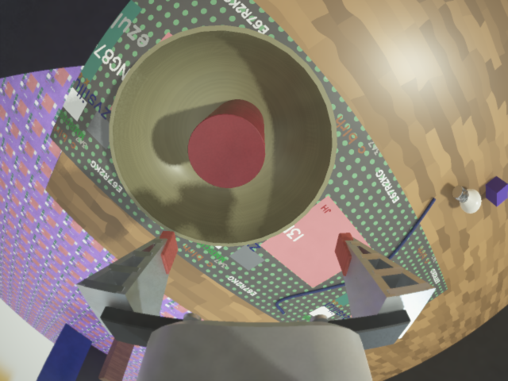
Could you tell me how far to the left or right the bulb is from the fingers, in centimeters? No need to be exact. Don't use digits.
Twenty-one centimetres right

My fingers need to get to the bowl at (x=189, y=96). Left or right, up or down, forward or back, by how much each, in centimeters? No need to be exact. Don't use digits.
Five centimetres left; six centimetres up; nine centimetres forward

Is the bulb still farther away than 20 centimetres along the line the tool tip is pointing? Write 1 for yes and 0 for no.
0

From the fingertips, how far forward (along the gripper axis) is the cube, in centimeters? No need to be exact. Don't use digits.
Seven centimetres

